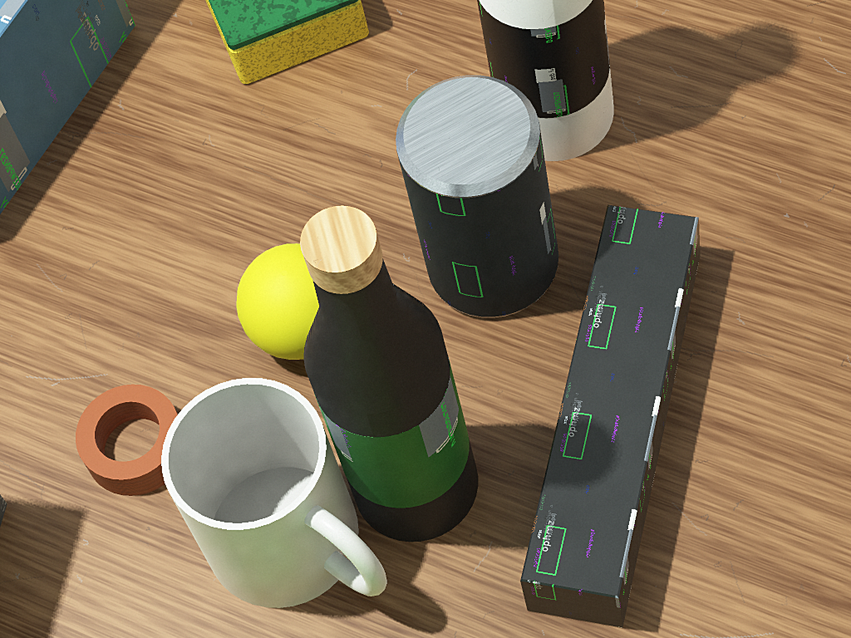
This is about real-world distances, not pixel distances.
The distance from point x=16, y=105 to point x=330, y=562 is 0.301 metres.
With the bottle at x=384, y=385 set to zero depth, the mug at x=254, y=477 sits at 0.152 metres.
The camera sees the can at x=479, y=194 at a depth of 1.001 metres.
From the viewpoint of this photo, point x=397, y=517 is 1.030 metres away.
